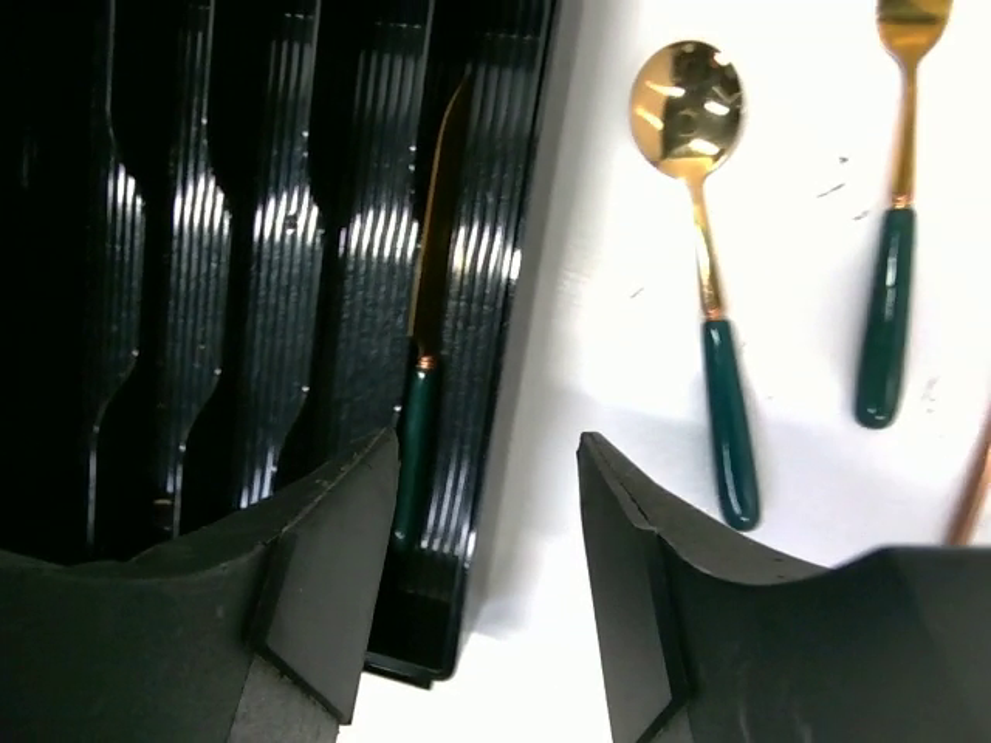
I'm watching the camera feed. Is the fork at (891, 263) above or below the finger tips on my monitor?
In the image, the fork at (891, 263) is above the finger tips.
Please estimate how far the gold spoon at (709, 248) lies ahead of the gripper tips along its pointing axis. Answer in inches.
4.2 inches forward.
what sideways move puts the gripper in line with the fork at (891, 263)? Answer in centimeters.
14.4 centimeters right, more or less.
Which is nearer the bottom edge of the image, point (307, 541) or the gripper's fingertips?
Point (307, 541) is closer to the bottom edge than the gripper's fingertips.
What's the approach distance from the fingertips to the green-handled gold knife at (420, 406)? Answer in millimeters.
The green-handled gold knife at (420, 406) is 68 millimeters ahead.
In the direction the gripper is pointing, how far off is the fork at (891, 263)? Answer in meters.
Still 0.090 meters.
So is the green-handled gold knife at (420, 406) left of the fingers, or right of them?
Left for the green-handled gold knife at (420, 406).
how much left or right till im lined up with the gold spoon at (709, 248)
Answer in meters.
Roughly 0.083 meters right for the gold spoon at (709, 248).
